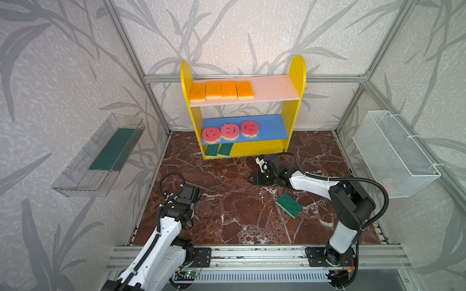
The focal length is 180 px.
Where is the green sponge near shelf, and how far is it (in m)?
(211, 150), 1.092 m
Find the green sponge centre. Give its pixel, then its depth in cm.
(224, 149), 109.7 cm
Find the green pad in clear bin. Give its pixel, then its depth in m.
(125, 140), 0.683 m
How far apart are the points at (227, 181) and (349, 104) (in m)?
0.883
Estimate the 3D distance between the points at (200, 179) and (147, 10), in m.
0.810
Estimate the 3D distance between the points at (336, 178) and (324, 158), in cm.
59.0
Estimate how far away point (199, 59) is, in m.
0.907
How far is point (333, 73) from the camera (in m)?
0.974
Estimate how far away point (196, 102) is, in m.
0.780
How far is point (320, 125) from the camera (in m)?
1.266
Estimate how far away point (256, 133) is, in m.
0.992
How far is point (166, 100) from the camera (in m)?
1.088
